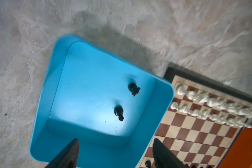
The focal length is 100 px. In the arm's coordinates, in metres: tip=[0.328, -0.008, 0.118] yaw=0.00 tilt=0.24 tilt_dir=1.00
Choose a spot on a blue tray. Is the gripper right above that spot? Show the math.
Blue tray: at (84, 81)
Where the gripper would land: (107, 99)
Offset right in the image ≈ -0.043 m
Offset up in the image ≈ 0.037 m
Image right, in the arm's axes = (cos(yaw), sin(yaw)) = (cos(0.00), sin(0.00)) = (1.000, 0.000)
Image up, in the arm's axes = (-sin(yaw), cos(yaw)) = (0.000, 1.000)
Move = offset right × image right + offset up × image up = -0.043 × (1.000, 0.000) + 0.037 × (0.000, 1.000) = (-0.043, 0.037) m
New position = tip + move = (0.328, -0.008) + (-0.043, 0.037) = (0.285, 0.029) m
Length of the move = √((-0.043)² + 0.037²) = 0.057 m
Lined up (within 0.02 m)? 0.057 ≥ 0.02, so no
